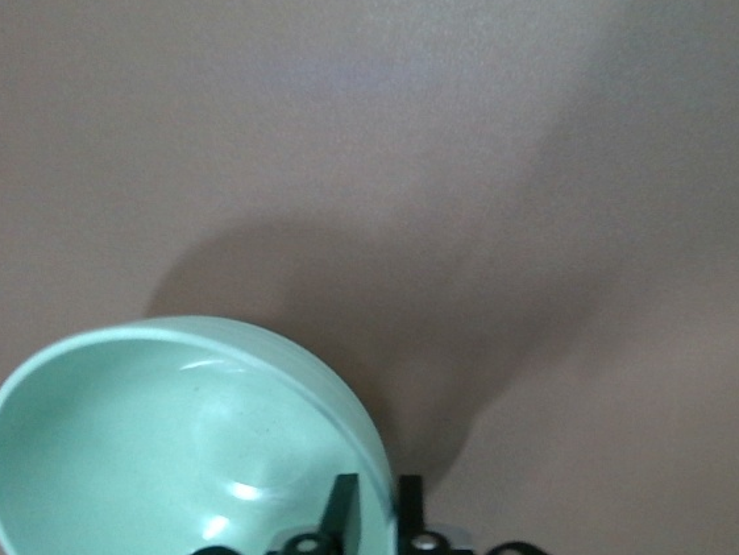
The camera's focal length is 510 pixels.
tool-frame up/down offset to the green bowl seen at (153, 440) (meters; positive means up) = 0.012
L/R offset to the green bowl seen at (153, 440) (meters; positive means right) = -0.083
